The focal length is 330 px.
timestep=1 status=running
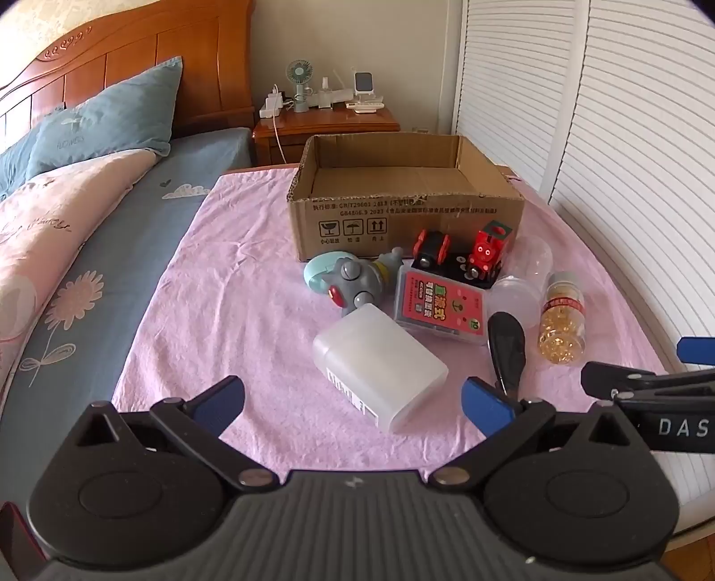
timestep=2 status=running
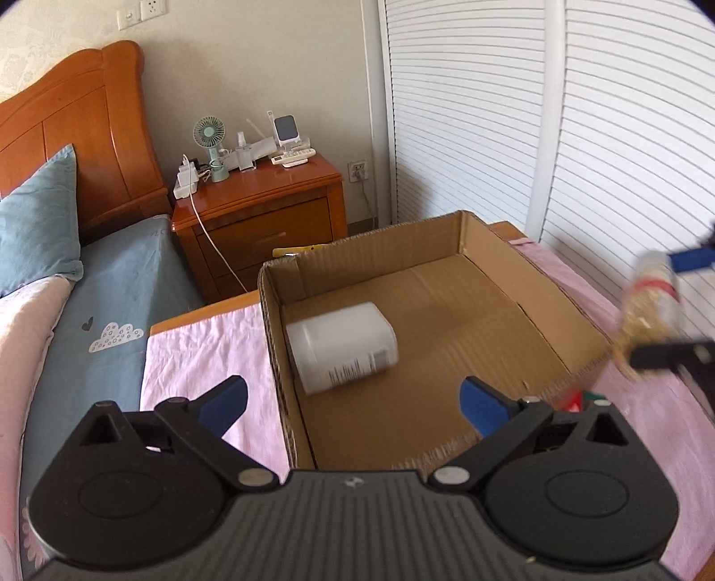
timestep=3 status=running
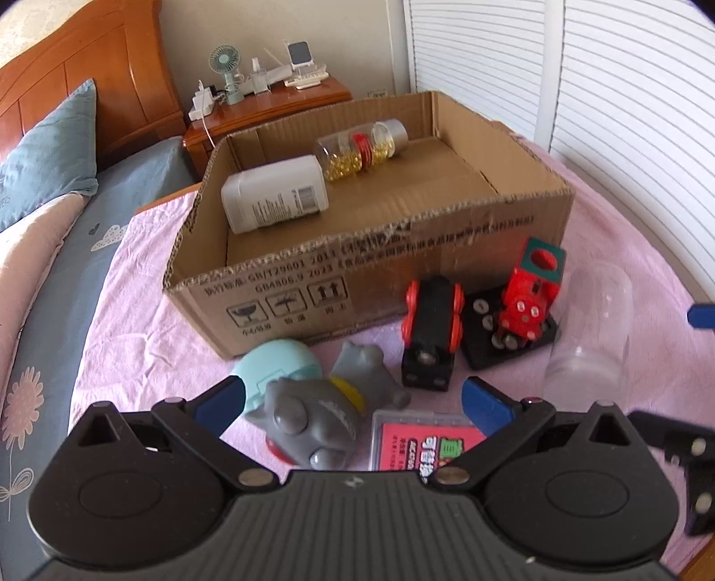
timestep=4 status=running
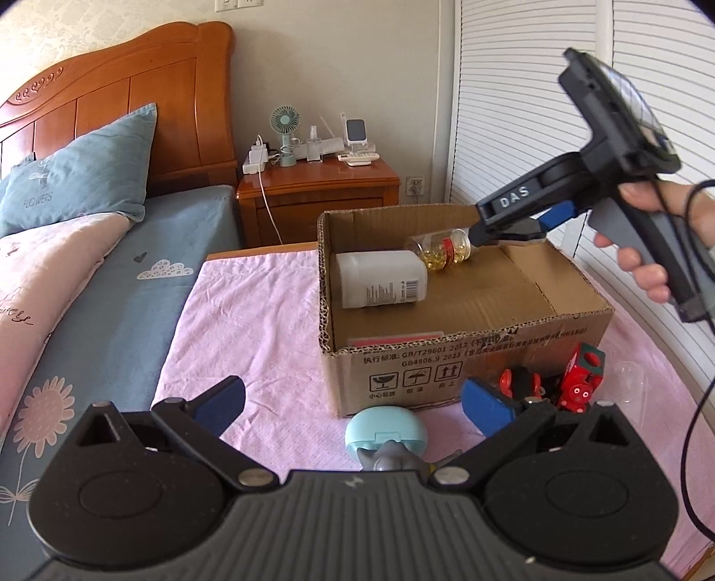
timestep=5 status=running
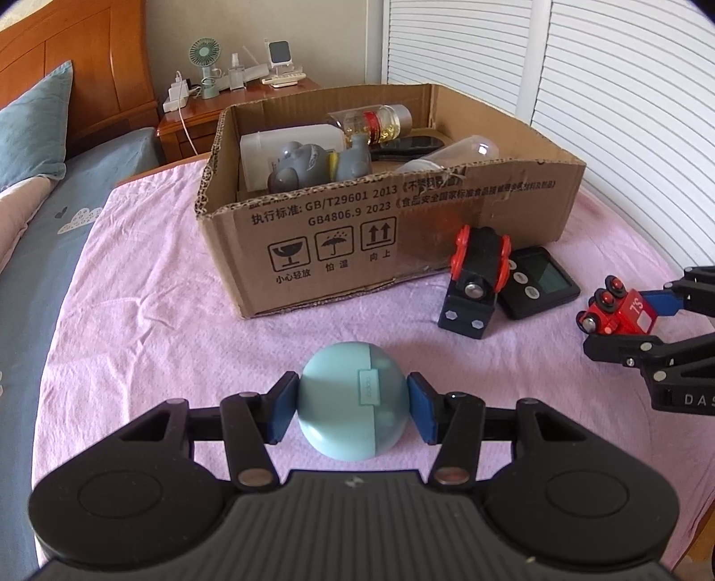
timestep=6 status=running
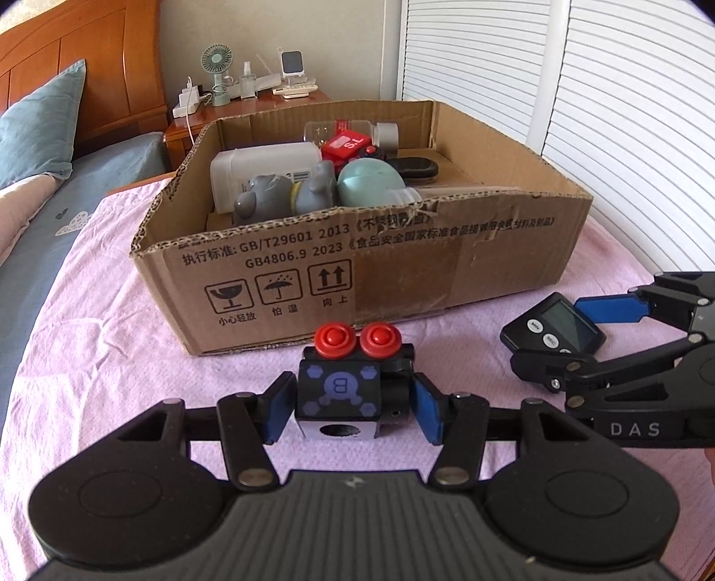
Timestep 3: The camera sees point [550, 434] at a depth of 8.0 cm.
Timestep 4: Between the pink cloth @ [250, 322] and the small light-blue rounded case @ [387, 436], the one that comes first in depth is the small light-blue rounded case.
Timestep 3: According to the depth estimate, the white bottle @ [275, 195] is 24.7 cm from the camera.
